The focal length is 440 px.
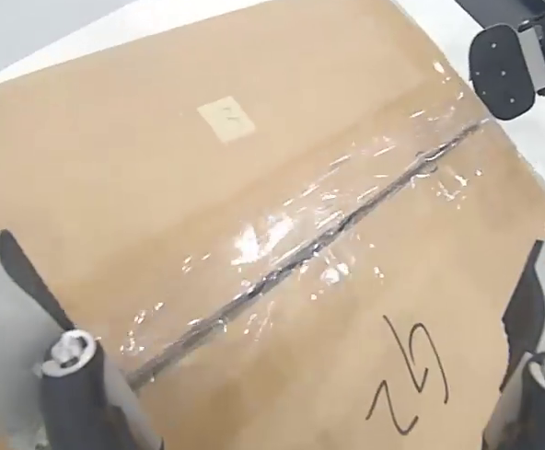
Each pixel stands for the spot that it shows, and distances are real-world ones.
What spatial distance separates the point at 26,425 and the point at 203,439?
7.3 cm

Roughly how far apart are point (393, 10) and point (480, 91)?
75mm

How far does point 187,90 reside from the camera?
0.191 m

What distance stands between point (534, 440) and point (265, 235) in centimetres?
12.1

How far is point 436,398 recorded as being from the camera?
0.174 metres

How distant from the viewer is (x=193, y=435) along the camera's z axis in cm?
14.2

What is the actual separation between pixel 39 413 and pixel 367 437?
0.391 feet

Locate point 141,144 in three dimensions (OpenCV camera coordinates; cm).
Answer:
(-5.0, -3.1, 17.5)

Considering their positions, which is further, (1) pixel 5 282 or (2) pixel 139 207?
(2) pixel 139 207

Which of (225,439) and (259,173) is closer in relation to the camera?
(225,439)

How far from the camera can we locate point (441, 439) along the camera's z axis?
0.169m

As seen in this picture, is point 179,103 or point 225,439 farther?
point 179,103

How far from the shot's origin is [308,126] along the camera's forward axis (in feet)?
0.670

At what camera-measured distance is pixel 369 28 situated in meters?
0.250

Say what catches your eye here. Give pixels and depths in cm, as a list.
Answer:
- handwritten number (410, 366): 17.5 cm

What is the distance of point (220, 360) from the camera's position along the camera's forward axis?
0.155m

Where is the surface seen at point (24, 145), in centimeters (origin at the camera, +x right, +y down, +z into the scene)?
(-8.6, -2.8, 16.0)

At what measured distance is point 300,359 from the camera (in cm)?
16.1
